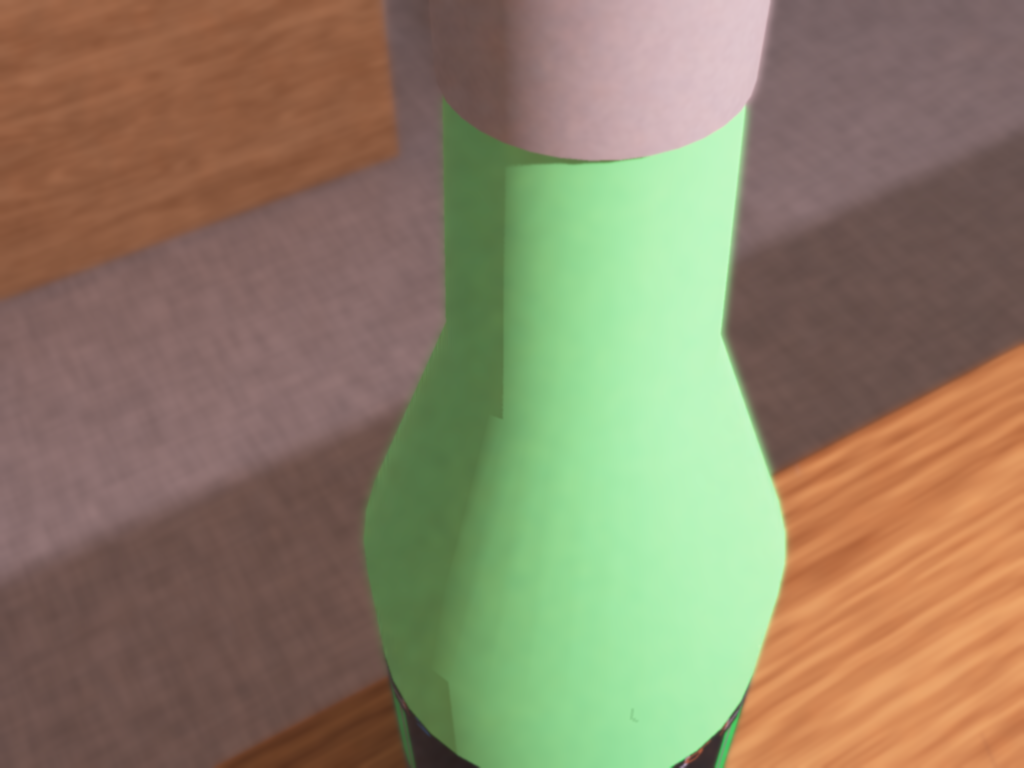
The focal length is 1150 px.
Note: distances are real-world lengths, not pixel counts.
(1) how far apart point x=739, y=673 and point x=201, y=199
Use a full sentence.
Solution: Measured point to point, point x=739, y=673 and point x=201, y=199 are 1.236 metres apart.
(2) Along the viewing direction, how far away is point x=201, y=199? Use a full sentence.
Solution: Relative to the camera, point x=201, y=199 sits at a depth of 1.305 metres.
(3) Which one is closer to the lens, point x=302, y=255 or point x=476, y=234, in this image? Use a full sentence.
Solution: Comparing point x=302, y=255 and point x=476, y=234, the smaller distance from the camera belongs to point x=476, y=234.
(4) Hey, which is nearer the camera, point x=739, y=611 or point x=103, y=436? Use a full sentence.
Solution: Of point x=739, y=611 and point x=103, y=436, the camera is closer to point x=739, y=611.
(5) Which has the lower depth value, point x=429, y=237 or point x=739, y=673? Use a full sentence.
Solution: Comparing how far point x=429, y=237 and point x=739, y=673 are from the camera, the nearer is point x=739, y=673.
